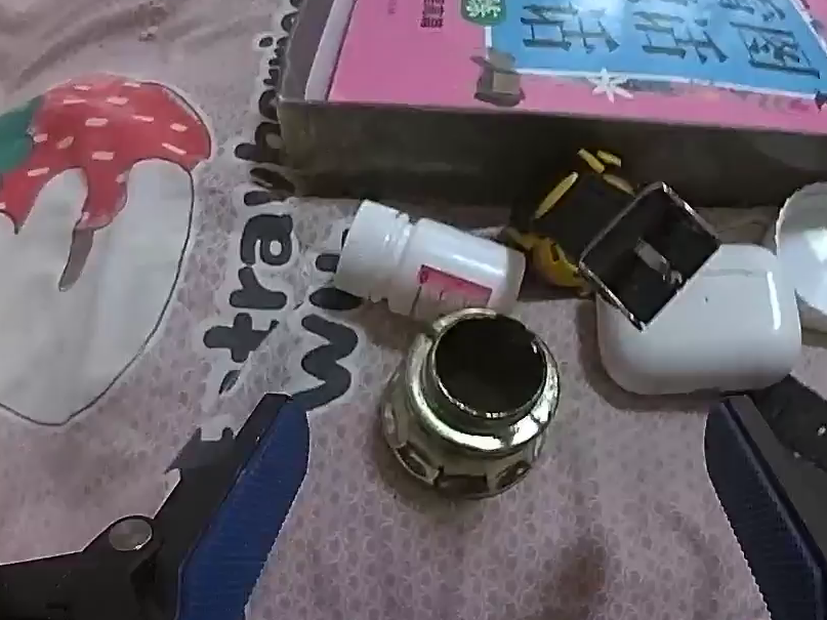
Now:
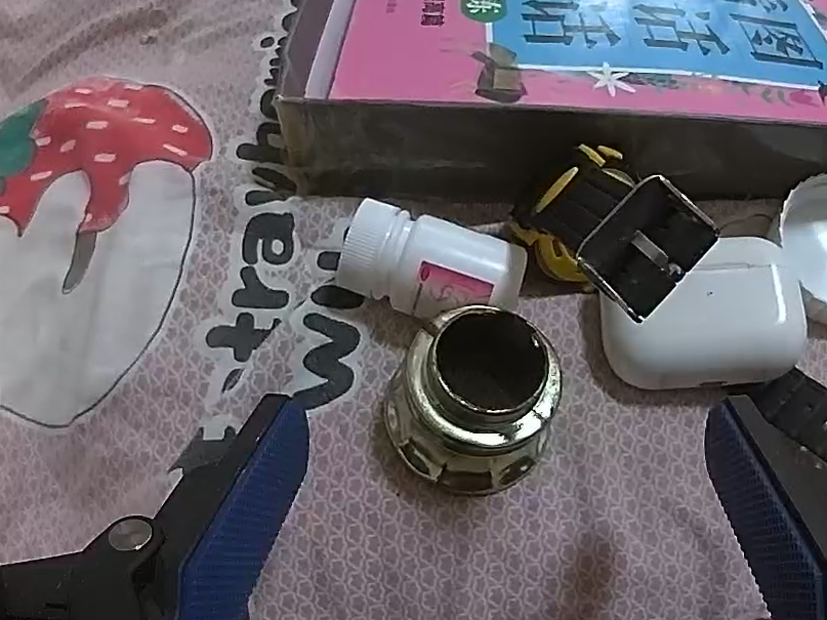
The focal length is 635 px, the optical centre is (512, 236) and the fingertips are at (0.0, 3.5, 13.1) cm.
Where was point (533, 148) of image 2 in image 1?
[531, 152]
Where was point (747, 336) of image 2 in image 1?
[743, 343]
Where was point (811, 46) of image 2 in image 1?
[808, 55]
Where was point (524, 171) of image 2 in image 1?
[522, 176]
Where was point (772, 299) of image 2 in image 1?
[767, 307]
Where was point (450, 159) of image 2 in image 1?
[449, 162]
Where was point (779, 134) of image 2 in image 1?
[775, 142]
